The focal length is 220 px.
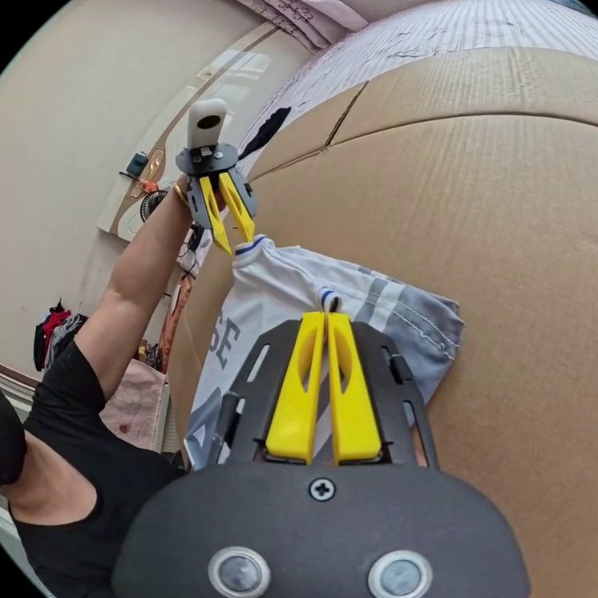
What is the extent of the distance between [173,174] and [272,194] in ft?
4.438

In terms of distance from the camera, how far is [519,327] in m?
0.122

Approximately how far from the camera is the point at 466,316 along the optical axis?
159mm

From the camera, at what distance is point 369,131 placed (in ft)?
1.212

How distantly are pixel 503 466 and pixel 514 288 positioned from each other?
5.75 inches

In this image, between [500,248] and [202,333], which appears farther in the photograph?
[202,333]

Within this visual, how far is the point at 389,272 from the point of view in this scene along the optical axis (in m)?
0.238

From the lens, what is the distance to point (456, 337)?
0.483ft

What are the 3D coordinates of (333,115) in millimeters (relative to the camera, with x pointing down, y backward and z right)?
(-536, -532, 83)

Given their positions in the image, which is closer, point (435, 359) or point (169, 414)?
point (435, 359)

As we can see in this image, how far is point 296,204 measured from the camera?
478 millimetres

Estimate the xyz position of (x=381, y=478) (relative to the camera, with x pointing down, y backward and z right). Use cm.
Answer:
(4.3, -4.1, 1.9)

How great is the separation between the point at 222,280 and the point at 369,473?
2.269 feet

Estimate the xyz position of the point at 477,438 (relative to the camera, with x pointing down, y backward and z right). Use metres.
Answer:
(0.107, -0.117, 0.137)

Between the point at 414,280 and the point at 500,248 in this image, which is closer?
the point at 500,248

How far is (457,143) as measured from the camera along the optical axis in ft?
0.696

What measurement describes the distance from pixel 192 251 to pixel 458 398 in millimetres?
1460

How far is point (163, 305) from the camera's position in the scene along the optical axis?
1823 millimetres

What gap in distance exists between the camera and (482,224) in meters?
0.169

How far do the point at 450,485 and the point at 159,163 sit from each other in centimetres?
203.6

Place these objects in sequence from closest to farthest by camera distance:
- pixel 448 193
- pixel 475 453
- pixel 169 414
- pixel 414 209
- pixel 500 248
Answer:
pixel 475 453
pixel 500 248
pixel 448 193
pixel 414 209
pixel 169 414

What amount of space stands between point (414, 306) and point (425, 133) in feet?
0.952

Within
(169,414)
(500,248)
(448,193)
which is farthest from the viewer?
(169,414)
